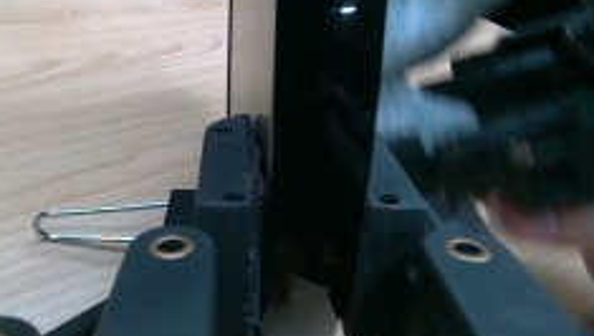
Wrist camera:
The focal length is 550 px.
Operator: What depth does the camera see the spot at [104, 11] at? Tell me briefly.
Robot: Looks like 0.37 meters.
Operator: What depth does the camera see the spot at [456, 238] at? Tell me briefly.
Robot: Looks like 0.08 meters.
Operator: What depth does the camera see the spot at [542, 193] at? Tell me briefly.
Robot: Looks like 0.17 meters.
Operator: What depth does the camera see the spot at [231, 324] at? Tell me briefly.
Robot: Looks like 0.08 meters.
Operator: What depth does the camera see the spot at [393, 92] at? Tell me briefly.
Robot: Looks like 0.20 meters.
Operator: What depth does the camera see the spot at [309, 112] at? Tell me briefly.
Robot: Looks like 0.07 meters.
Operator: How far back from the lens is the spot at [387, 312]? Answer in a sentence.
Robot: Its depth is about 0.08 meters.
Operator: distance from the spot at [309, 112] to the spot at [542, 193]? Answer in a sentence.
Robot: It comes to 0.12 meters.
